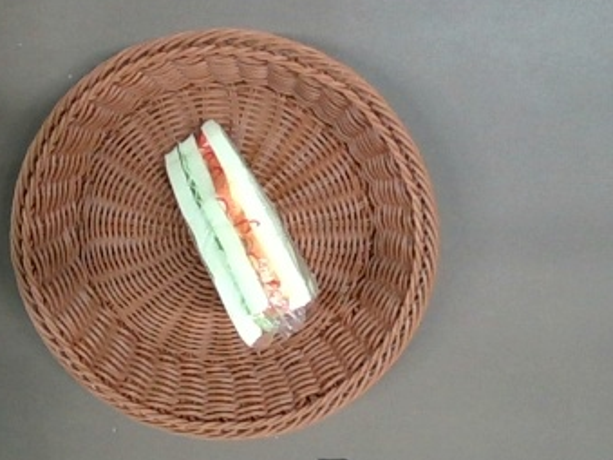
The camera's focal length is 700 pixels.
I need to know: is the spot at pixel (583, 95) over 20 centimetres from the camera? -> yes
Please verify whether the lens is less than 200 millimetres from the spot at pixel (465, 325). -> no
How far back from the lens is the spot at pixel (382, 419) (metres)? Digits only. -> 0.585
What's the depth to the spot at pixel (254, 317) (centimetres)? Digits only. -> 45.4
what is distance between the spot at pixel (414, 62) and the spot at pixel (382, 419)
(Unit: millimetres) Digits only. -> 282
